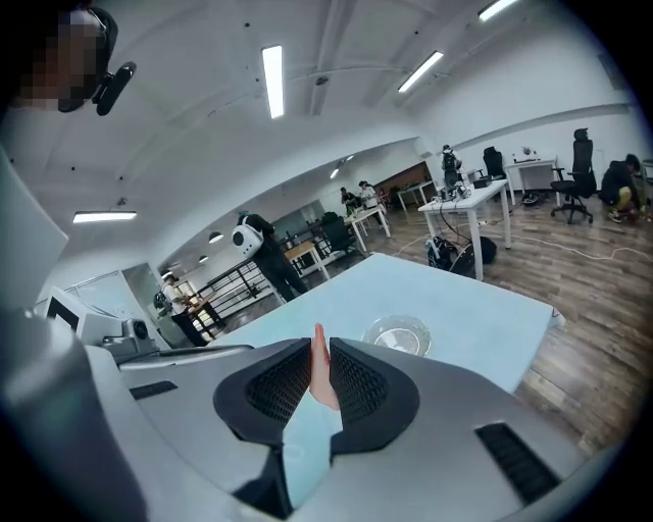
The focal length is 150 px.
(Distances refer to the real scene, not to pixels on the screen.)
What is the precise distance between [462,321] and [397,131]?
4819 mm

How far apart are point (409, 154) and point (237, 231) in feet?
16.867

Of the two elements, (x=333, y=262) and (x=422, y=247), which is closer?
(x=422, y=247)

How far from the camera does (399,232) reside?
3.200m

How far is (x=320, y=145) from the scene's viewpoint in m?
2.858

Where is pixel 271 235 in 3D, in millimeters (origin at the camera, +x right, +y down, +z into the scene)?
(-715, -354, 1952)

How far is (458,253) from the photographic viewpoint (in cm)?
128.7

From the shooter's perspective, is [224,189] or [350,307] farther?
[224,189]

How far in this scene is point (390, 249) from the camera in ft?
8.903

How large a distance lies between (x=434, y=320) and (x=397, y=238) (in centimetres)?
300.9

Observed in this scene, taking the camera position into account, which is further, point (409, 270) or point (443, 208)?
point (443, 208)

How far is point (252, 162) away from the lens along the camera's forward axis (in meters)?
2.601

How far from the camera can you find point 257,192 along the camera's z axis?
283.6cm

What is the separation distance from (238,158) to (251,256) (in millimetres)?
2246

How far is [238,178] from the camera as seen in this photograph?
103.73 inches

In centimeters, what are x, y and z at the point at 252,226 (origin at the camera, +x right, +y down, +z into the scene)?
(-91.2, -43.4, 178.0)

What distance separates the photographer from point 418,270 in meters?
0.526

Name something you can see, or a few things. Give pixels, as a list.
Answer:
- thin orange-pink shrimp [318, 377]
